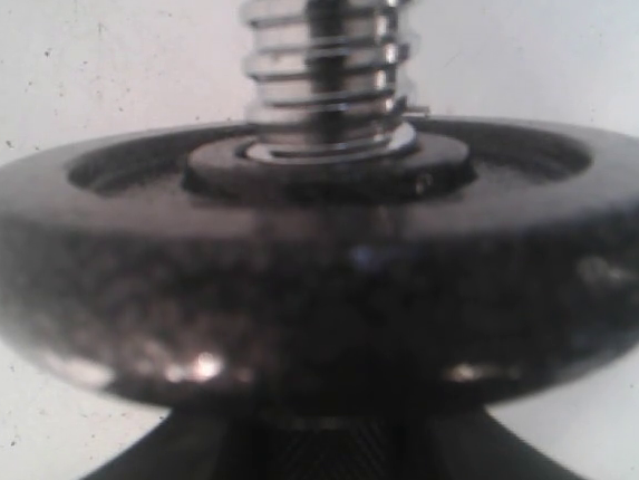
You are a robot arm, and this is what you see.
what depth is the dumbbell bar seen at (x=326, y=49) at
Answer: The dumbbell bar seen at (x=326, y=49) sits about 10.0 cm away.
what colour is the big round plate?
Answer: it's black.
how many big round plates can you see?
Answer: just one
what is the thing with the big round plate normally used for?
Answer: lifting weights for exercise
